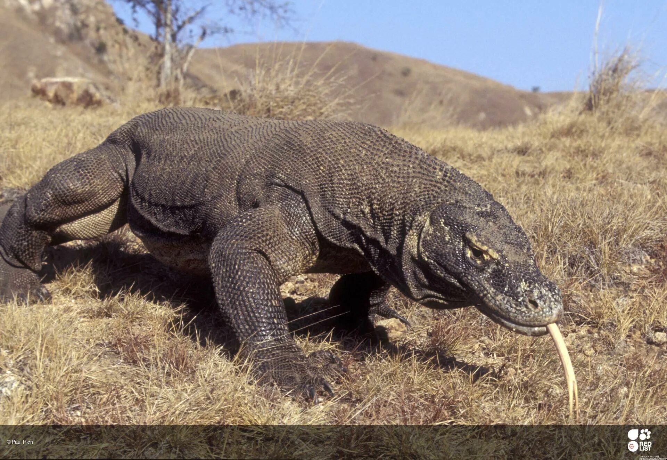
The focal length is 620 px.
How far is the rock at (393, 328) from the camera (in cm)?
356.6
